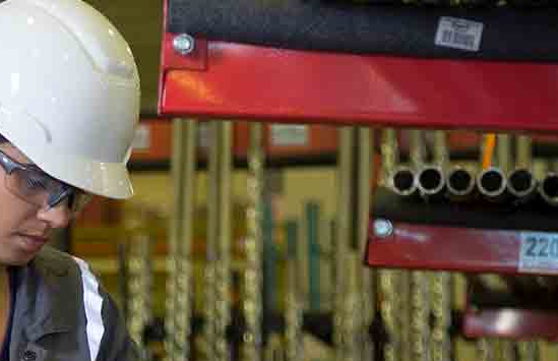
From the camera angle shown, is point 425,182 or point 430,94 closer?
point 430,94

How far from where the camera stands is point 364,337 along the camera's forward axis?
5840 millimetres

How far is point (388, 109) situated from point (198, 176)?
7.05m

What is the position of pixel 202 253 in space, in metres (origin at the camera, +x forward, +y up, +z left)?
(7.34, -0.35, 0.37)

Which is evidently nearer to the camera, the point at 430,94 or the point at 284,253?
the point at 430,94

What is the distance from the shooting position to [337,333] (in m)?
5.83

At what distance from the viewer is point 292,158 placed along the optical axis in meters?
6.95

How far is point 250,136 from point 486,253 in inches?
116

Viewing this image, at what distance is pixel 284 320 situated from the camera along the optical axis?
5.84 m

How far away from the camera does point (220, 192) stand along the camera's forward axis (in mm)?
6159

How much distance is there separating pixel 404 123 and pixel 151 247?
572 centimetres

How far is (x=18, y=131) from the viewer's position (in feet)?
9.26

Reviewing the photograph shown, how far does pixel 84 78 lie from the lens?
2.91 meters

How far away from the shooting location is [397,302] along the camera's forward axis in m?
5.86

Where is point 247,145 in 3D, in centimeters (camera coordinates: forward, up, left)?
(667, 15, 14)

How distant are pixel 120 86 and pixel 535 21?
97 cm

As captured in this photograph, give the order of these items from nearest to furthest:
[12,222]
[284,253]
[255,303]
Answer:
1. [12,222]
2. [255,303]
3. [284,253]

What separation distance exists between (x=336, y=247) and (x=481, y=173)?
271cm

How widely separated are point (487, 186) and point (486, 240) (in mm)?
115

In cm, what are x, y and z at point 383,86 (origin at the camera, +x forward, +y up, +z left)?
(230, 14, -16)

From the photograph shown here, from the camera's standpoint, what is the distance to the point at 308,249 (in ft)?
22.1

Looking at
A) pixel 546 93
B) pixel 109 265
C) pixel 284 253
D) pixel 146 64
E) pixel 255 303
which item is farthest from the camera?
pixel 146 64

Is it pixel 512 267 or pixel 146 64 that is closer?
pixel 512 267
